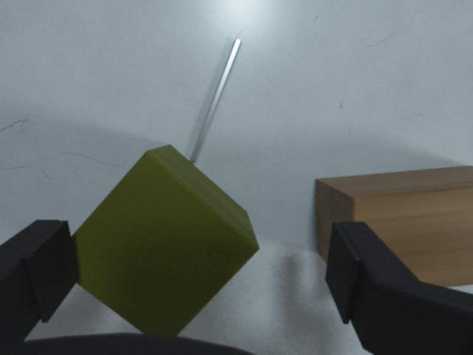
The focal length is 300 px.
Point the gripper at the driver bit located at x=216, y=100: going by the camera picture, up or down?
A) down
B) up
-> B
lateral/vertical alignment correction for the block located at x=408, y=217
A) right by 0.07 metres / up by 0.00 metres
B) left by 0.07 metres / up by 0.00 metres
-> A
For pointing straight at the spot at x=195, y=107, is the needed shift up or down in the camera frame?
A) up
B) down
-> A
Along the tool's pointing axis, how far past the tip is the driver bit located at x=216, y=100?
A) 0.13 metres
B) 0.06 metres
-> B
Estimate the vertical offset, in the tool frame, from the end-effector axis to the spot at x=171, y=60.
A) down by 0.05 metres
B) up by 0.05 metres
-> B
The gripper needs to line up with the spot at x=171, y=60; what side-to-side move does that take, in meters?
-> left by 0.02 metres
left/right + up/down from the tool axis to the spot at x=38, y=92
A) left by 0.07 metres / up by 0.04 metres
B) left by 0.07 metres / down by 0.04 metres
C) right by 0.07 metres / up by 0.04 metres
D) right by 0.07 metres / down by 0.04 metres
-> A
